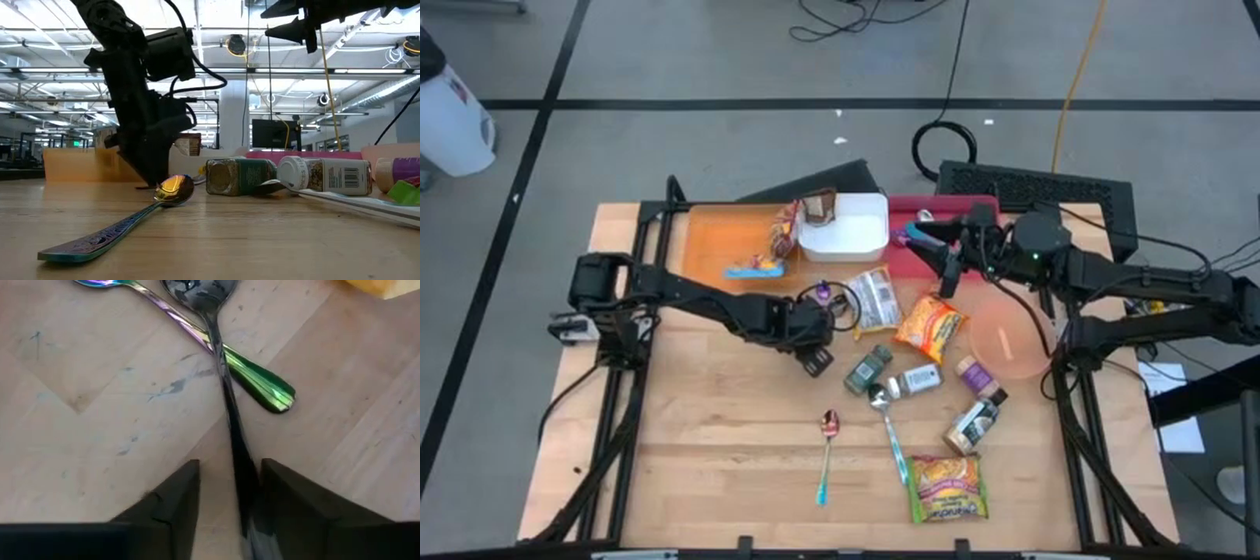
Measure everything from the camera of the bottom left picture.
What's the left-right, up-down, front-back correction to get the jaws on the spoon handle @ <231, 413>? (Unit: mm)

right by 1, up by 23, forward by 4

